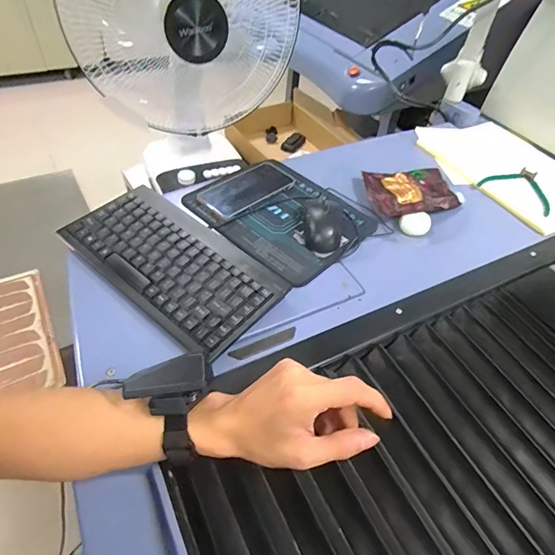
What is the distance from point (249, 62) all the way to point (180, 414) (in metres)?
0.833

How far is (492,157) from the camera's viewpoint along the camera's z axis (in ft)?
2.555

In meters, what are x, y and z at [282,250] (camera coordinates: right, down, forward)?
(0.007, -0.039, 0.559)

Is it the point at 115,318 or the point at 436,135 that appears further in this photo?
the point at 436,135

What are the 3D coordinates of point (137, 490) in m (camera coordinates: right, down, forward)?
(-0.132, 0.200, 0.364)

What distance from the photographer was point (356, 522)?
374 millimetres

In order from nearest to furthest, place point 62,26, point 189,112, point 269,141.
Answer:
point 62,26, point 189,112, point 269,141

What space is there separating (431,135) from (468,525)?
726 millimetres

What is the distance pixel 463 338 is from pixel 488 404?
0.089 meters

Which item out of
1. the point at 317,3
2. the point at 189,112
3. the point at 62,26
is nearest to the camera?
the point at 62,26

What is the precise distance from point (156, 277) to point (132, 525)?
26.1 cm

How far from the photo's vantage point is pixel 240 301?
46.1 centimetres

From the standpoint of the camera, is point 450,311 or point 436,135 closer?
point 450,311

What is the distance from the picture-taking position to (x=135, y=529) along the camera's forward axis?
0.350 m

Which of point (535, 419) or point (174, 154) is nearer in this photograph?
point (535, 419)

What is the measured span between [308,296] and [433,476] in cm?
23.9

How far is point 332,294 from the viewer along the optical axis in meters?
0.515

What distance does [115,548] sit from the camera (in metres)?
0.342

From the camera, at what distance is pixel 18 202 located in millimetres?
917

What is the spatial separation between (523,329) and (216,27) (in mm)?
767

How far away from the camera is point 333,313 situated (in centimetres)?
49.5

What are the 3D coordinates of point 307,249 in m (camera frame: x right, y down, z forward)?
(0.045, -0.041, 0.566)

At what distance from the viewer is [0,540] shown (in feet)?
3.430
